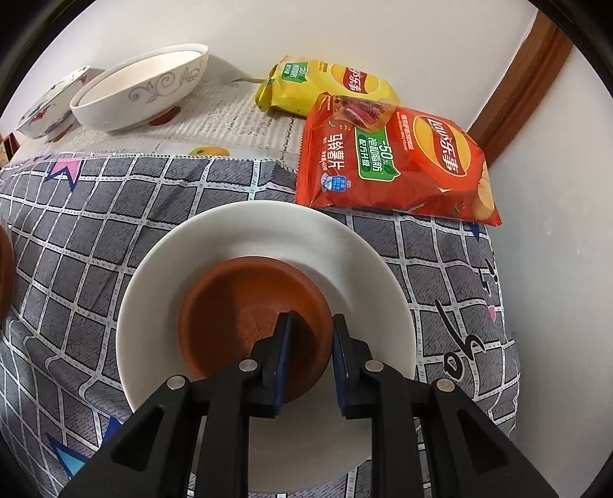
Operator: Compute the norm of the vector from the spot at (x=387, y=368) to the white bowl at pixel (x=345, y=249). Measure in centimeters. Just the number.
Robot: 5.6
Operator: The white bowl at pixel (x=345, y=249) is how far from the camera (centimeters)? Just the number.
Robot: 10.8
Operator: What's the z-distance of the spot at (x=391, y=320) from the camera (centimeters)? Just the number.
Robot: 9.7
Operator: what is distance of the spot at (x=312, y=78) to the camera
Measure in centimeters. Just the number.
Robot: 19.7
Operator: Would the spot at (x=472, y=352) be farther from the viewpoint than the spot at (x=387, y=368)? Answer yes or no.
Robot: Yes.
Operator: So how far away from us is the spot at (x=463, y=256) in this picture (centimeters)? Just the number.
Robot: 19.3
